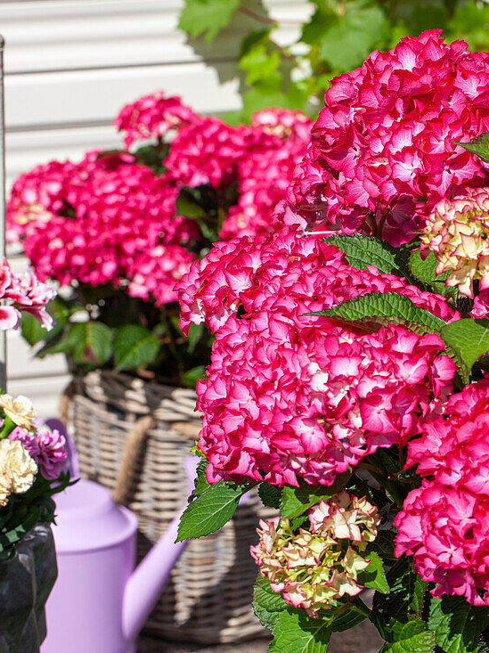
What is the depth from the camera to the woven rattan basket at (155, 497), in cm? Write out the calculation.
Edge pixels: (124, 373), (234, 641)
True span parallel to the image plane ≈ 36.2 cm
Span in the image = √((234 − 124)² + (641 − 373)²) = 290 px
Focal length ≈ 2350 px
Distance from the camera = focal length × true span / span in the image = 2350 × 36.2 / 290 = 293.3 cm
